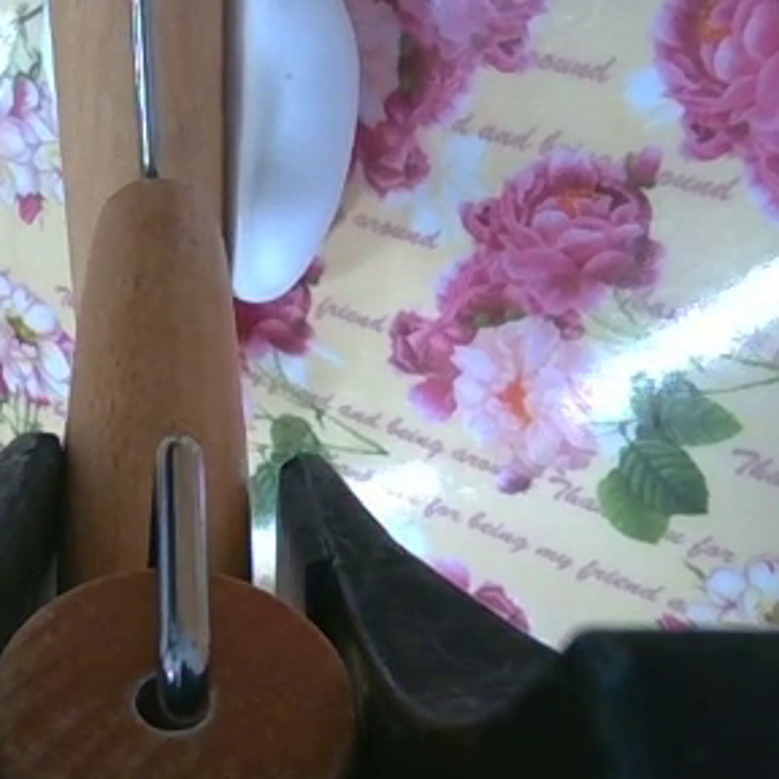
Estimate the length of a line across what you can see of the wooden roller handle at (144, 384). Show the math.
Real size ≈ 2.1 cm
Opposite edges: (71, 384), (239, 384)
Size in pixels = 239 - 71 = 168 px
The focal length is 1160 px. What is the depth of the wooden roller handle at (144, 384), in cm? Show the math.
Depth = focal length × real size / size in pixels = 1160 × 2.1 / 168 = 14.5 cm
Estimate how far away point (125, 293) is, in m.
0.16
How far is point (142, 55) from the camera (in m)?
0.18
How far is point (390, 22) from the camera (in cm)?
20.8
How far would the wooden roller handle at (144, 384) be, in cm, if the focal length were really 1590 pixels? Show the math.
Depth = focal length × real size / size in pixels = 1590 × 2.1 / 168 = 19.9 cm
